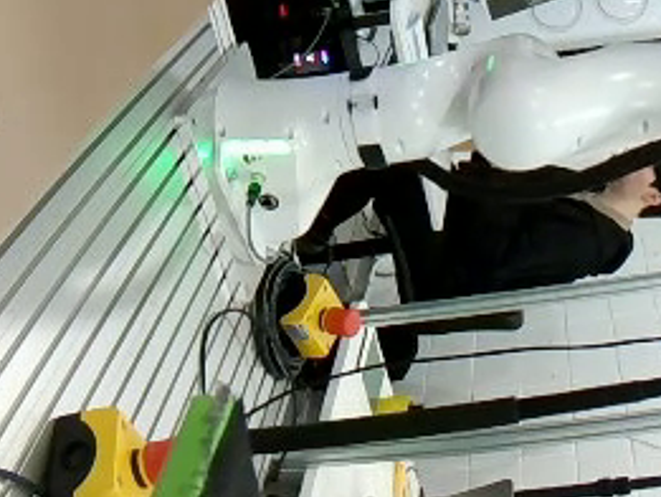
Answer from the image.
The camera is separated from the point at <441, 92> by 0.975 m.
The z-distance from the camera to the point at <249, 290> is 1.056 m.
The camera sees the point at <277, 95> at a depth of 1.010 m.
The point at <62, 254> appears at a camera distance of 0.702 m.
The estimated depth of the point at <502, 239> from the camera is 2.711 m.
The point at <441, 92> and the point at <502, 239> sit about 1.786 m from each other.
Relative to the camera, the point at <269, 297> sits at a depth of 1.076 m.
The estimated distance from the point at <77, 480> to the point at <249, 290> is 0.464 m.
